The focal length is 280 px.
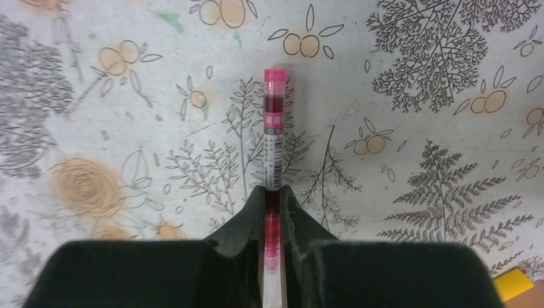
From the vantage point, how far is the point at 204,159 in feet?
0.494

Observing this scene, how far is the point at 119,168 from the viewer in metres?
0.153

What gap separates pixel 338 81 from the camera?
0.132 metres

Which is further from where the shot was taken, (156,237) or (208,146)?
(156,237)

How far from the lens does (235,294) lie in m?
0.045

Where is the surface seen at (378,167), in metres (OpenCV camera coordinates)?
(0.057, 0.005, 0.152)

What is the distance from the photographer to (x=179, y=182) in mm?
157

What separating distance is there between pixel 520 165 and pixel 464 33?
84 millimetres

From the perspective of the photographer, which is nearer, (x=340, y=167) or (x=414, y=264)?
(x=414, y=264)

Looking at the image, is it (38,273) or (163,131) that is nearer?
(163,131)

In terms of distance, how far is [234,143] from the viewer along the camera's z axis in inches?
5.76

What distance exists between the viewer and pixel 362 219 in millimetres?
168

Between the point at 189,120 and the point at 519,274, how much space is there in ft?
0.752

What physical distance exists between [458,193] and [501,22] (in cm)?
8.9

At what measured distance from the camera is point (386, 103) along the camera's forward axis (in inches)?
5.36

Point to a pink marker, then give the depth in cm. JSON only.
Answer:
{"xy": [273, 137], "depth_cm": 12.7}

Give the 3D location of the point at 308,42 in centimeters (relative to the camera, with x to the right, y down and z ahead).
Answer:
(1.5, -5.2, 12.4)

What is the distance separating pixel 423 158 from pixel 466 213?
5.1 cm
